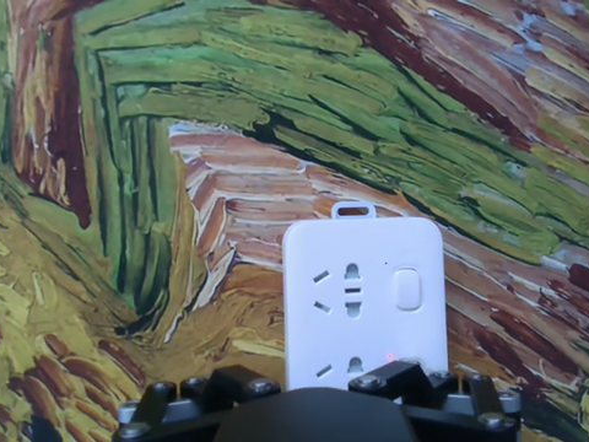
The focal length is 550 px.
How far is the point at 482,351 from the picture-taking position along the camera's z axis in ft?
0.907

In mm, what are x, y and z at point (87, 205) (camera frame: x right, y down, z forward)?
(-95, -7, 261)

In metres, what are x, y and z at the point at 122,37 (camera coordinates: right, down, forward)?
(-0.080, -0.085, 0.263)

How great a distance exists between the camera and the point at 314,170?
0.270 m

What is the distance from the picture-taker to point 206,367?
265mm

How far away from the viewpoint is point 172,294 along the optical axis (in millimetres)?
264

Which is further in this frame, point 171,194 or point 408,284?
point 171,194

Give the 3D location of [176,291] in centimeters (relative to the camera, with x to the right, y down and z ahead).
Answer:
(-5.5, 3.3, 26.4)

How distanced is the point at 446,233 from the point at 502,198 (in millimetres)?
35

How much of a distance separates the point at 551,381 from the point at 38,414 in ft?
0.813

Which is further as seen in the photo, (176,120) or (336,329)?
(176,120)

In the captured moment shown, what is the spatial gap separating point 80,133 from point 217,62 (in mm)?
71

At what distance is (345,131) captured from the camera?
27.1 cm

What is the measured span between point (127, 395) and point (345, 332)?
106 millimetres

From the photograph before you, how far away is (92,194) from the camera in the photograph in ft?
0.858

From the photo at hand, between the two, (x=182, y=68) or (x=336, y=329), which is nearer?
(x=336, y=329)

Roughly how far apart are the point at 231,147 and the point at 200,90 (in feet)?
0.101

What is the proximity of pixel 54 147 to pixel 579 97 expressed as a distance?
0.260m

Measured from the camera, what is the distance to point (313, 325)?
0.241m

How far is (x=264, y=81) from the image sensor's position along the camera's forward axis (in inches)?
10.56

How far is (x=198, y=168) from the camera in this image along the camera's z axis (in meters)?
0.266
